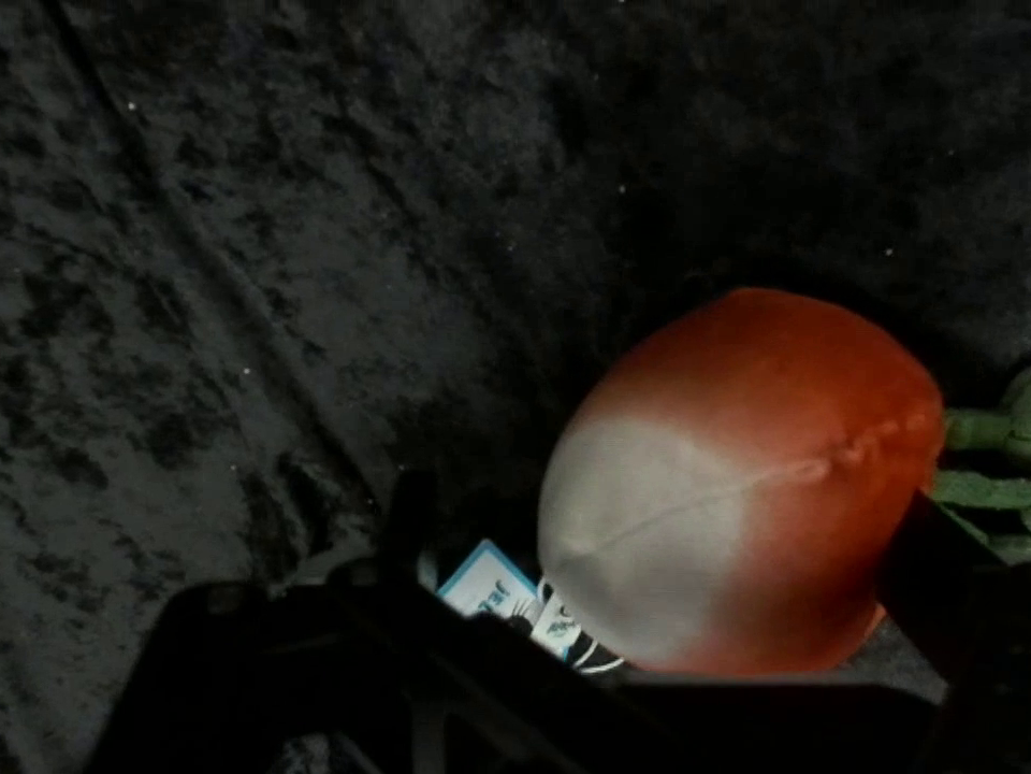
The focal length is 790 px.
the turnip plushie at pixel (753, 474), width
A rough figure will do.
It's about 6 cm across.
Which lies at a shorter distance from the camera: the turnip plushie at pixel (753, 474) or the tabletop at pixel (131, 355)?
The closer one is the turnip plushie.
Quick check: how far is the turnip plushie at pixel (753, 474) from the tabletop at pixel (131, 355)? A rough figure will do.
Around 14 cm, point to point.
